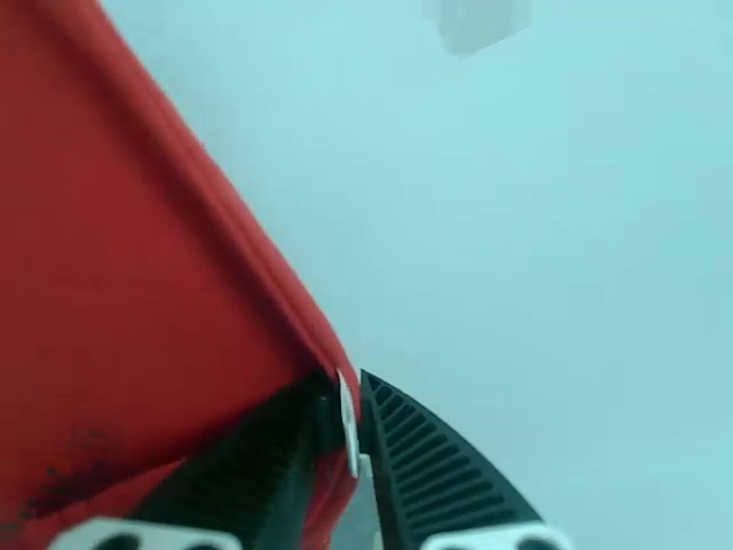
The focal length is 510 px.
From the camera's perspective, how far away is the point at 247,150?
588mm

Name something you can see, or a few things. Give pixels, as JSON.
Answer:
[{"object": "red shirt", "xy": [126, 287]}]

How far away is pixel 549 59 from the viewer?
53.1cm
